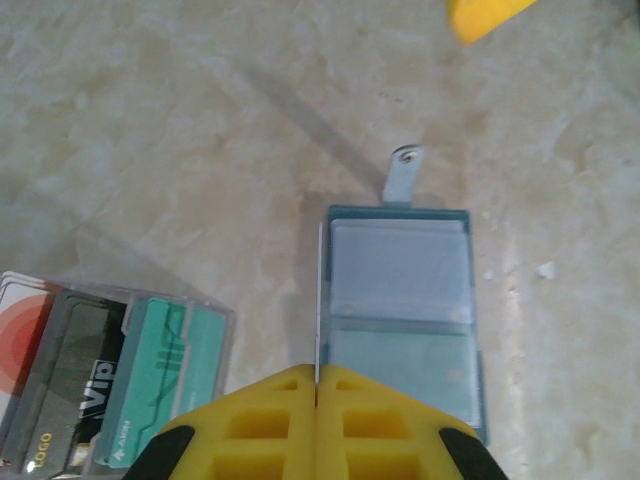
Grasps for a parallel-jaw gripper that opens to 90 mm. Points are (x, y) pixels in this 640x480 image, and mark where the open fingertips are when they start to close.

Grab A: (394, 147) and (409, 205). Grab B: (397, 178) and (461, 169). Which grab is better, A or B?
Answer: A

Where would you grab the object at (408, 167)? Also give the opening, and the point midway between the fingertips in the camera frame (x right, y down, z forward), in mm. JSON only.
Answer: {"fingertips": [[371, 180], [430, 181]], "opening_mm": 44, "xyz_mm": [64, -46, 288]}

